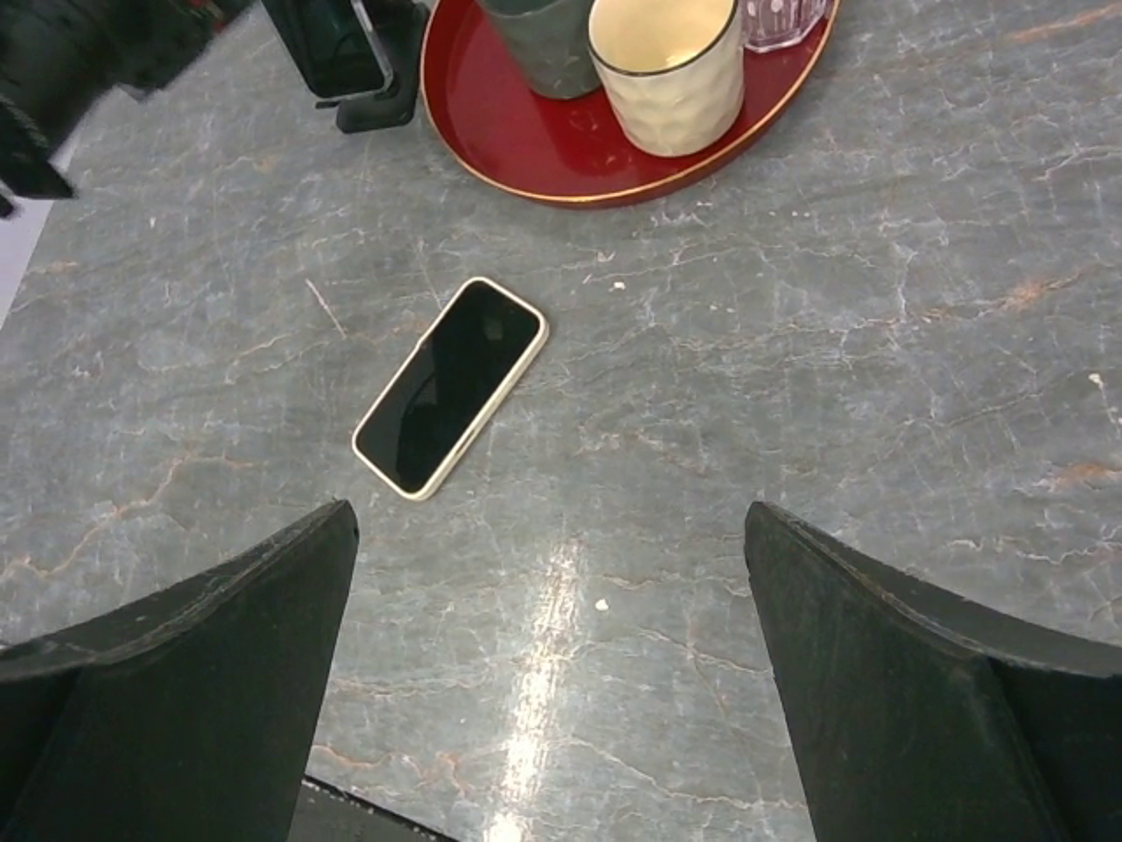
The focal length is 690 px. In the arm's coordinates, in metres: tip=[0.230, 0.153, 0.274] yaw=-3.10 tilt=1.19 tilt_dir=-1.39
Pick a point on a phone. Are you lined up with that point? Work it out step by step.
Phone: at (488, 334)
Where the gripper would land if it went straight down: (708, 589)
Offset right in the picture: about -0.131 m
Offset up in the picture: about 0.170 m
Picture right, in the arm's axes = (cos(yaw), sin(yaw)) = (cos(-3.10), sin(-3.10)) = (-0.999, -0.042)
Picture up, in the arm's axes = (-sin(yaw), cos(yaw)) = (0.042, -0.999)
Move = offset right * picture right + offset up * picture up = -0.131 * (-0.999, -0.042) + 0.170 * (0.042, -0.999) = (0.138, -0.164) m
New position = tip + move = (0.230, 0.153) + (0.138, -0.164) = (0.368, -0.011) m
Length of the move = sqrt(0.138^2 + (-0.164)^2) = 0.214 m
Lined up (within 0.02 m)? 0.214 >= 0.02, so no
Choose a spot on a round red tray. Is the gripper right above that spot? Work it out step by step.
Round red tray: at (544, 149)
Where the gripper would land if it went straight down: (708, 589)
Offset right in the picture: about -0.092 m
Offset up in the picture: about 0.310 m
Picture right, in the arm's axes = (cos(yaw), sin(yaw)) = (cos(-3.10), sin(-3.10)) = (-0.999, -0.042)
Picture up, in the arm's axes = (-sin(yaw), cos(yaw)) = (0.042, -0.999)
Move = offset right * picture right + offset up * picture up = -0.092 * (-0.999, -0.042) + 0.310 * (0.042, -0.999) = (0.105, -0.306) m
New position = tip + move = (0.230, 0.153) + (0.105, -0.306) = (0.335, -0.153) m
Length of the move = sqrt(0.105^2 + (-0.306)^2) = 0.324 m
Lined up (within 0.02 m)? 0.324 >= 0.02, so no
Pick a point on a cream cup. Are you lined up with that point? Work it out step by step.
Cream cup: at (668, 57)
Where the gripper would land if it went straight down: (708, 589)
Offset right in the picture: about 0.012 m (measured in the arm's xy plane; from this camera angle, the point appears left of the landing spot)
Offset up in the picture: about 0.284 m
Picture right, in the arm's axes = (cos(yaw), sin(yaw)) = (cos(-3.10), sin(-3.10)) = (-0.999, -0.042)
Picture up, in the arm's axes = (-sin(yaw), cos(yaw)) = (0.042, -0.999)
Move = offset right * picture right + offset up * picture up = 0.012 * (-0.999, -0.042) + 0.284 * (0.042, -0.999) = (0.000, -0.284) m
New position = tip + move = (0.230, 0.153) + (0.000, -0.284) = (0.230, -0.131) m
Length of the move = sqrt(0.000^2 + (-0.284)^2) = 0.284 m
Lined up (within 0.02 m)? 0.284 >= 0.02, so no
